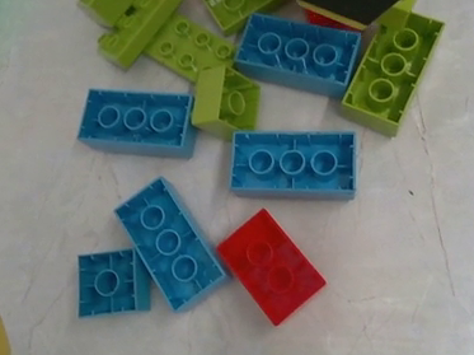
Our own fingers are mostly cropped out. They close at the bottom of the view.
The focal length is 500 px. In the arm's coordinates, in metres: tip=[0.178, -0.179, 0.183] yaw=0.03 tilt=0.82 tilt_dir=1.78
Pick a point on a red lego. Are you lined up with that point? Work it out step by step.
Red lego: pixel (261, 255)
Where the gripper would land, going straight down: (318, 331)
Gap right in the picture ≈ -0.025 m
Gap up in the picture ≈ 0.036 m
Picture right, in the arm's axes = (cos(yaw), sin(yaw)) = (cos(0.03), sin(0.03)) = (1.000, 0.030)
Picture up, in the arm's axes = (-sin(yaw), cos(yaw)) = (-0.030, 1.000)
Move = gap right · picture right + gap up · picture up = -0.025 · (1.000, 0.030) + 0.036 · (-0.030, 1.000) = (-0.026, 0.035) m
New position = tip + move = (0.178, -0.179) + (-0.026, 0.035) = (0.152, -0.144) m
Distance to move = √((-0.026)² + 0.035²) = 0.044 m
Lined up (within 0.02 m)? 0.044 ≥ 0.02, so no
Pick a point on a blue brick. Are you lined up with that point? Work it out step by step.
Blue brick: pixel (173, 248)
Where the gripper would land, going straight down: (318, 331)
Gap right in the picture ≈ -0.071 m
Gap up in the picture ≈ 0.041 m
Picture right, in the arm's axes = (cos(yaw), sin(yaw)) = (cos(0.03), sin(0.03)) = (1.000, 0.030)
Picture up, in the arm's axes = (-sin(yaw), cos(yaw)) = (-0.030, 1.000)
Move = gap right · picture right + gap up · picture up = -0.071 · (1.000, 0.030) + 0.041 · (-0.030, 1.000) = (-0.072, 0.039) m
New position = tip + move = (0.178, -0.179) + (-0.072, 0.039) = (0.106, -0.140) m
Distance to move = √((-0.072)² + 0.039²) = 0.082 m
Lined up (within 0.02 m)? 0.082 ≥ 0.02, so no
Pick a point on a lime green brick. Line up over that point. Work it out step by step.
Lime green brick: pixel (155, 4)
Where the gripper would land, going straight down: (318, 331)
Gap right in the picture ≈ -0.085 m
Gap up in the picture ≈ 0.186 m
Picture right, in the arm's axes = (cos(yaw), sin(yaw)) = (cos(0.03), sin(0.03)) = (1.000, 0.030)
Picture up, in the arm's axes = (-sin(yaw), cos(yaw)) = (-0.030, 1.000)
Move = gap right · picture right + gap up · picture up = -0.085 · (1.000, 0.030) + 0.186 · (-0.030, 1.000) = (-0.091, 0.183) m
New position = tip + move = (0.178, -0.179) + (-0.091, 0.183) = (0.087, 0.004) m
Distance to move = √((-0.091)² + 0.183²) = 0.204 m
Lined up already (within 0.02 m)? 0.204 ≥ 0.02, so no
